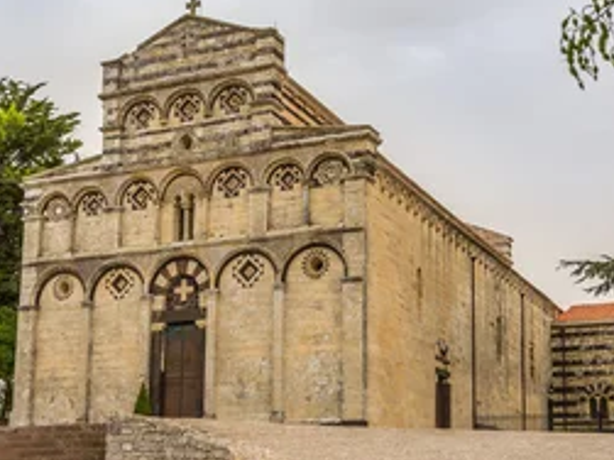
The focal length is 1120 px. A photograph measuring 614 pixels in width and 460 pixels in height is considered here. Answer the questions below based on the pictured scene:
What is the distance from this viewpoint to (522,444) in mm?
16829

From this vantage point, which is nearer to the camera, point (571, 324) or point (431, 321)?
point (431, 321)

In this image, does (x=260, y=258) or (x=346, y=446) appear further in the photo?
(x=260, y=258)

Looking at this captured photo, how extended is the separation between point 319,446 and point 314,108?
17301 millimetres

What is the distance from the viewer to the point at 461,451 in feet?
50.8

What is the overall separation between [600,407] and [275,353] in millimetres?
19323

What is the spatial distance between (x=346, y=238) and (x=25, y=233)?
9.89 metres

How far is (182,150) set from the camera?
29.6 metres

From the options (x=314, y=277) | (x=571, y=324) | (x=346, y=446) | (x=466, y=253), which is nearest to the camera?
(x=346, y=446)

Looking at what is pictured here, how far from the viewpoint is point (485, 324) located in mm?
35595

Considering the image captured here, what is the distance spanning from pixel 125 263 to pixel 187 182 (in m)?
2.72

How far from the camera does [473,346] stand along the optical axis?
1340 inches

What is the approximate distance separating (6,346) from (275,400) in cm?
1058

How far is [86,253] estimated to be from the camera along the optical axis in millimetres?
30289

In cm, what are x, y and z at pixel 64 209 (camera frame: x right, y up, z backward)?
(-675, 58, -3087)

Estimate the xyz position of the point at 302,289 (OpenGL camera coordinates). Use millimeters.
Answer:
(-135, -1439, -27382)

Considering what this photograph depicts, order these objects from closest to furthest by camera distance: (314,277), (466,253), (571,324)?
(314,277) < (466,253) < (571,324)

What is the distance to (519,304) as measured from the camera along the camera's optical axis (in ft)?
132

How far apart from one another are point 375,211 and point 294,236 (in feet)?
6.80

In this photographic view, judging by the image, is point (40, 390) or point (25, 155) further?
point (25, 155)

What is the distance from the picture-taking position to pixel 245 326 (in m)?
27.9

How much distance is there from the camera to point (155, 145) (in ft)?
98.5

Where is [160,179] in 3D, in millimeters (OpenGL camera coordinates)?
(-3927, 1339, -29645)
